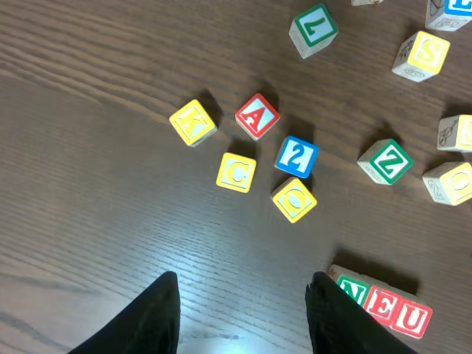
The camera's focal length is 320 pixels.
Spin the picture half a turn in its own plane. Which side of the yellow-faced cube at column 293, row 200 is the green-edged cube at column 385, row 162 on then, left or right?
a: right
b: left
b

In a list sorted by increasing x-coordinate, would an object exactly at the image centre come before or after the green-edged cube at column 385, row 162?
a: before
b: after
a

